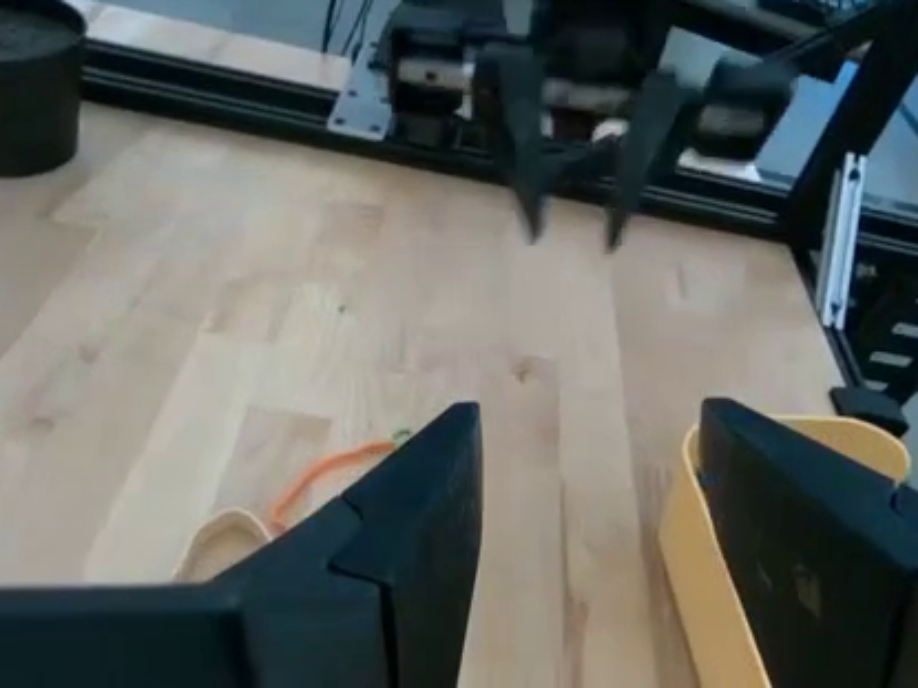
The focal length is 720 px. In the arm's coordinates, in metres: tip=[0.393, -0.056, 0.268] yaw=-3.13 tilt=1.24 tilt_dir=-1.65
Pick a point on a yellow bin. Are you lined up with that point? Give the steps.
Yellow bin: at (704, 596)
Going straight down, the gripper lands: below the picture
Gap right in the picture ≈ 0.136 m
Gap up in the picture ≈ 0.102 m
Picture right, in the arm's axes = (cos(yaw), sin(yaw)) = (cos(-3.13), sin(-3.13)) = (-1.000, -0.012)
Picture up, in the arm's axes = (-sin(yaw), cos(yaw)) = (0.012, -1.000)
Move = gap right · picture right + gap up · picture up = 0.136 · (-1.000, -0.012) + 0.102 · (0.012, -1.000) = (-0.135, -0.104) m
Target = tip + move = (0.393, -0.056) + (-0.135, -0.104) = (0.258, -0.160) m
Distance to move = √((-0.135)² + (-0.104)²) = 0.170 m
Lined up (within 0.02 m)? 0.170 ≥ 0.02, so no
